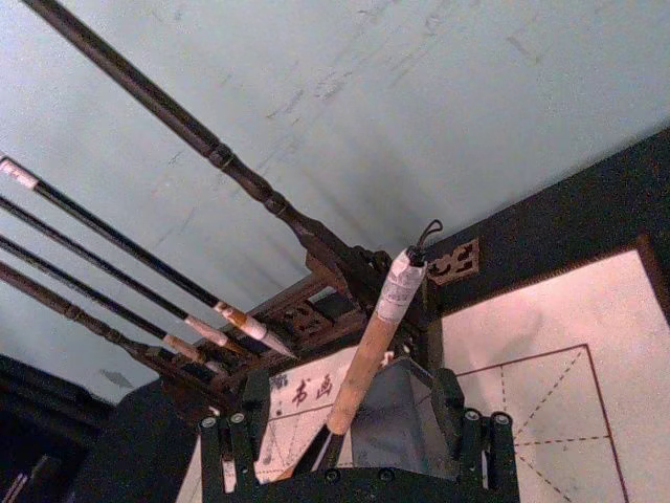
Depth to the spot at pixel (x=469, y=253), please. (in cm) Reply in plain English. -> Its depth is about 34.2 centimeters.
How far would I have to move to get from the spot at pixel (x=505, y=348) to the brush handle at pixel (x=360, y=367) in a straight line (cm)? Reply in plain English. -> My estimate is 11.2 centimeters.
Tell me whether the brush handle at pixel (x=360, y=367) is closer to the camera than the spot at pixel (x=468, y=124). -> Yes
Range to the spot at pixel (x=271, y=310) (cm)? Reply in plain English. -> Around 31.1 centimeters.
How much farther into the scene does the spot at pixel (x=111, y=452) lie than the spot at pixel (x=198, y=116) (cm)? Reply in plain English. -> It's 38.8 centimeters deeper.
